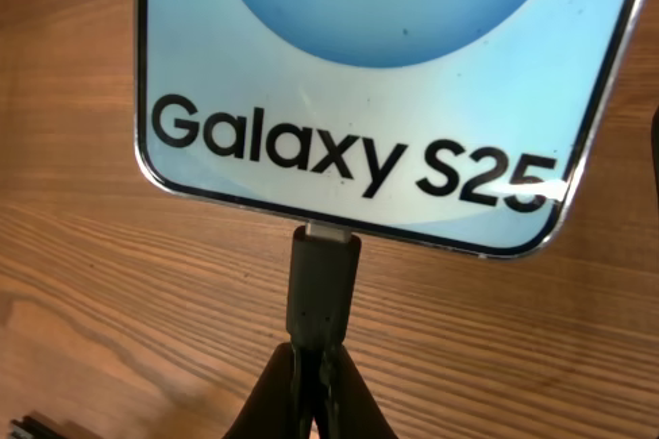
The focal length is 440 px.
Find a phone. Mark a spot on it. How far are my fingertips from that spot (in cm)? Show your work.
Where the fingertips would meet: at (310, 363), depth ~ 9.5 cm
Phone: at (372, 93), depth ~ 6.7 cm
Ahead = object depth - fingertip depth = 6.7 - 9.5 = -2.8 cm
Right of the fingertips ~ 0.9 cm
Down from the fingertips ~ -5.1 cm
Total distance = sqrt(ahead**2 + right**2 + down**2) = sqrt((-2.8)**2 + 0.9**2 + (-5.1)**2) = 5.9 cm
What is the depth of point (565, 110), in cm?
6.2
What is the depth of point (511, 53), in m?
0.061
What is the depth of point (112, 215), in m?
0.457
